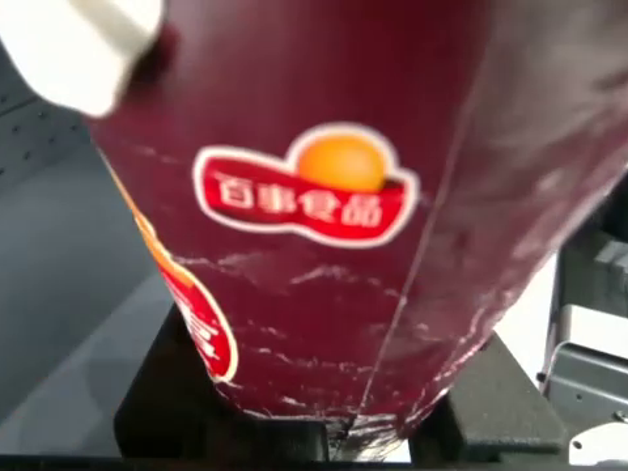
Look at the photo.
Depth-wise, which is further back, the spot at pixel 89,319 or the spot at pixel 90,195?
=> The spot at pixel 90,195 is deeper.
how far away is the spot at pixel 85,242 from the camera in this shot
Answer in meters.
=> Approximately 0.292 m.
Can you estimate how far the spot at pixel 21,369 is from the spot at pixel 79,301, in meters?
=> About 0.050 m apart.
